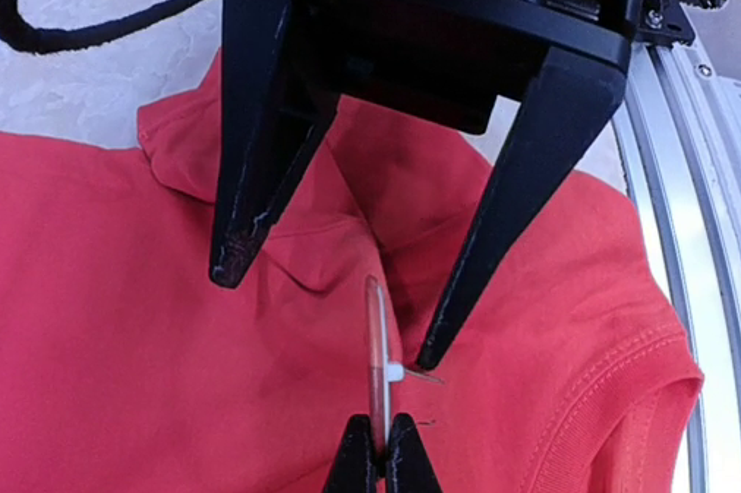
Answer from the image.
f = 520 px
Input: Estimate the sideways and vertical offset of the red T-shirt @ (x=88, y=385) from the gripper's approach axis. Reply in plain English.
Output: It's 4.3 inches left and 2.3 inches down.
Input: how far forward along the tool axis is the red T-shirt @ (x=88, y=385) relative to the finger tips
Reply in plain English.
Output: 2.1 inches from the fingertips.
